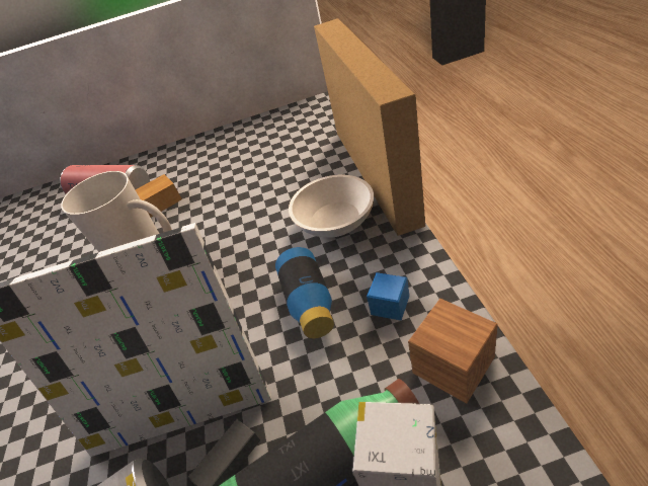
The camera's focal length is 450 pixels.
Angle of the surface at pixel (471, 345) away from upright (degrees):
90
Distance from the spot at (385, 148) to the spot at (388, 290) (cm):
13.7
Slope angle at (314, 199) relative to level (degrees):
51
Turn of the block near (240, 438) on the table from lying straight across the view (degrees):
52
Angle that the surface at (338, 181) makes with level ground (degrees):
66
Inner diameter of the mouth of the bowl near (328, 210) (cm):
9.5
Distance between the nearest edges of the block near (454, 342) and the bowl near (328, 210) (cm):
15.2
